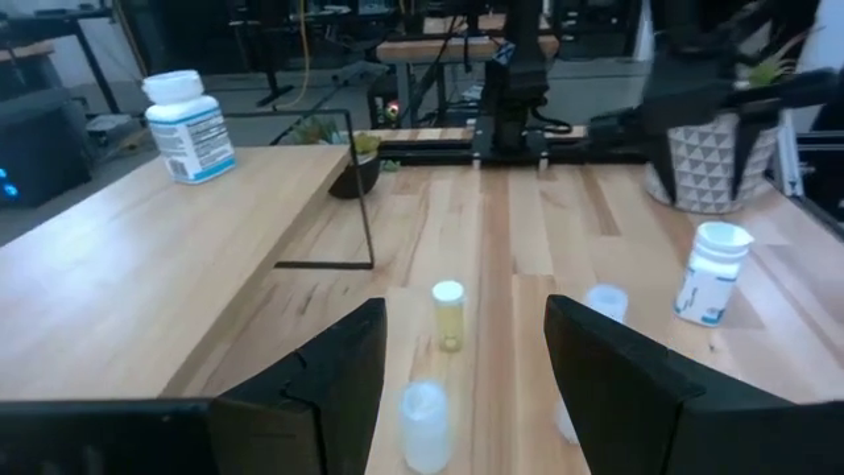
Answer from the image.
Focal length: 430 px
Question: Could you work out the full three-part move from my fingertips to the white medicine bottle at 186,120? Measure in cm.
Answer: 20.0cm to the left; 3.2cm up; 25.0cm forward.

Question: gap between jaw tips and the small yellow bottle at 450,297? Measure in cm.
Answer: About 23.9cm.

